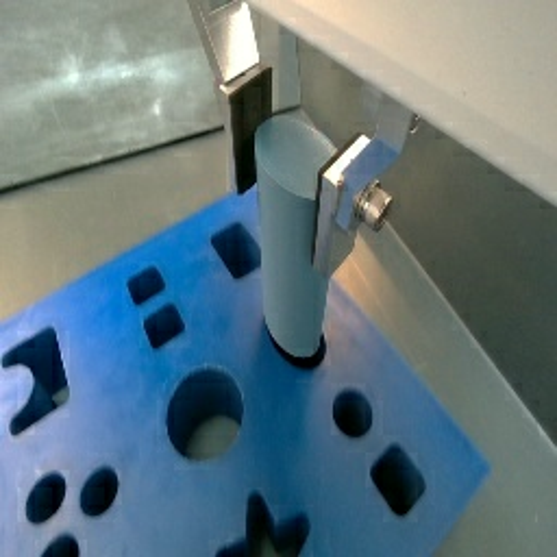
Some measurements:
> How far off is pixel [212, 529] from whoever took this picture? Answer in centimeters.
around 16.2cm
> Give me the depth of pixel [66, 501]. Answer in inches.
around 6.6in
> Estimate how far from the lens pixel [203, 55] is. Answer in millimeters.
around 432mm
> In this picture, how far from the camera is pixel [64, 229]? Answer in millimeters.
around 347mm
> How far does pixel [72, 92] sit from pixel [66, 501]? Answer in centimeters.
around 35.8cm
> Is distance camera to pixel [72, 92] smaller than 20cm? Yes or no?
no
